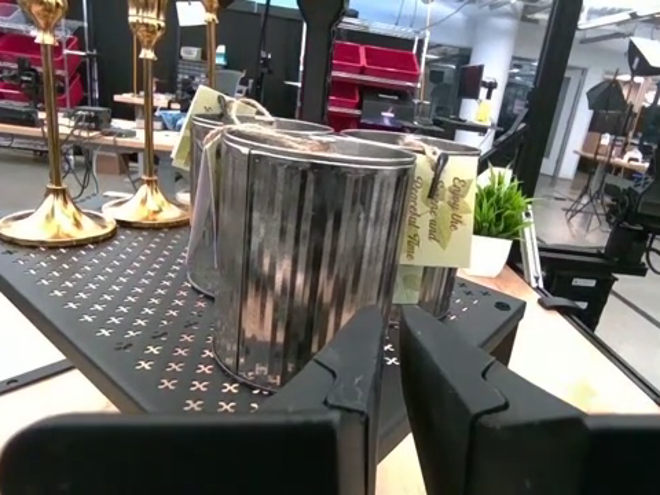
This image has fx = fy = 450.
- How far from the camera would you say the surface at [502, 81] is?
- 13 ft.
- What's the depth of the surface at [512, 24] in this frame?
- Estimated at 13 ft.
- Tell me how far into the scene the surface at [29, 176] sits, measured from the camera.
- The surface at [29, 176] sits about 12 ft away.
- Given the surface at [623, 239] and the surface at [290, 319], return the one closer to the camera.
- The surface at [290, 319] is the nearer one.
- What distance is the surface at [442, 95] from the camera at?
- Looks like 13 ft.
- Next, the distance between the surface at [290, 319] and the surface at [442, 95].
- Straight line: 14 ft.
